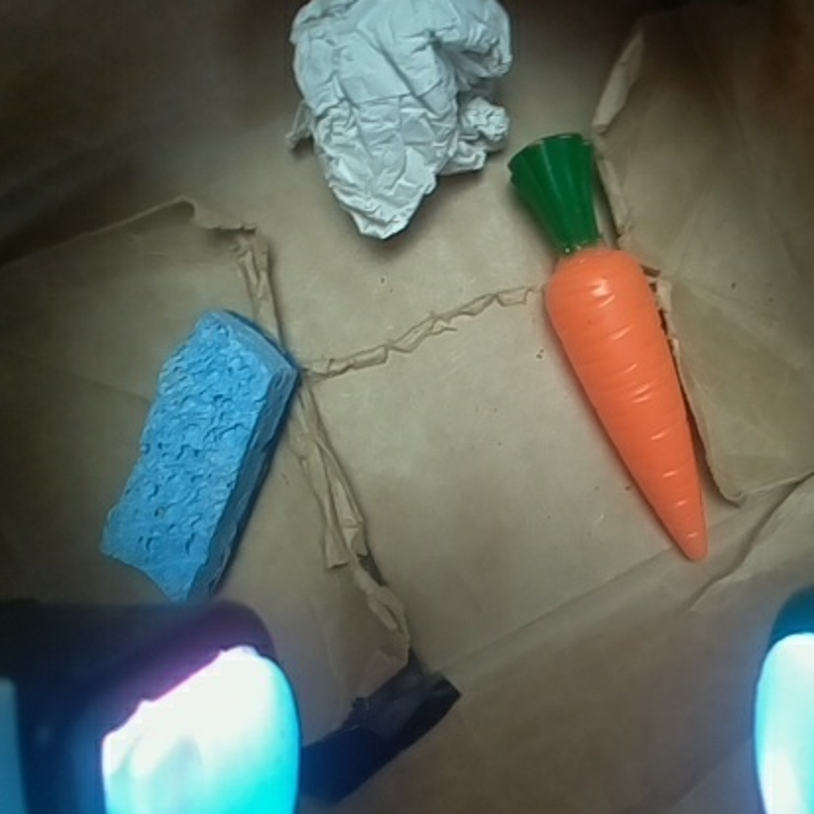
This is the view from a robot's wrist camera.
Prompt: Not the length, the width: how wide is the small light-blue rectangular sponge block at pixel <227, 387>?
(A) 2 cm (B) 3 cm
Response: (B) 3 cm

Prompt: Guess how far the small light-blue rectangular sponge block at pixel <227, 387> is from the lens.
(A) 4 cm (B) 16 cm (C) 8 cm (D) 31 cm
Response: (B) 16 cm

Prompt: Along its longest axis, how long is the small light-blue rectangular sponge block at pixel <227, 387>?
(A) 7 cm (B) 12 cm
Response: (A) 7 cm

